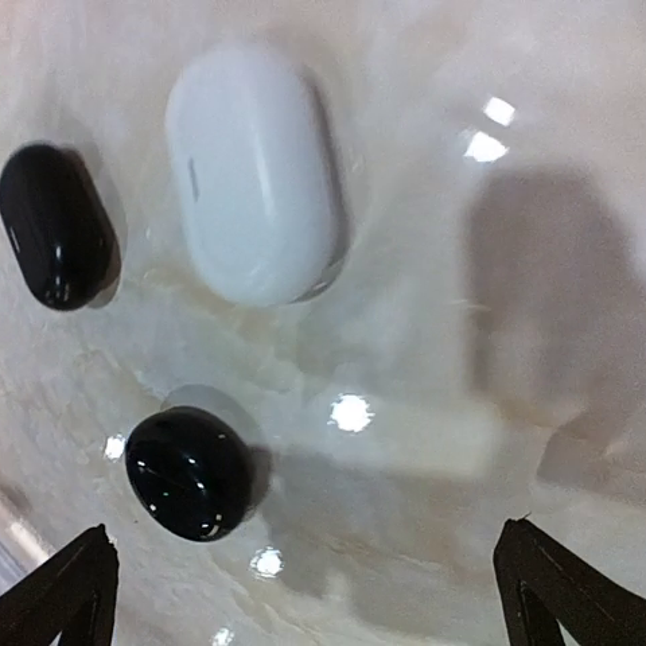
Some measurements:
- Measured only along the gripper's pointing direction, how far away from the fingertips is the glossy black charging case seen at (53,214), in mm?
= 77
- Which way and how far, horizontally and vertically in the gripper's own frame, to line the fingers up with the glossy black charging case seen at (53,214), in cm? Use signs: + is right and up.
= -8.5, 6.2
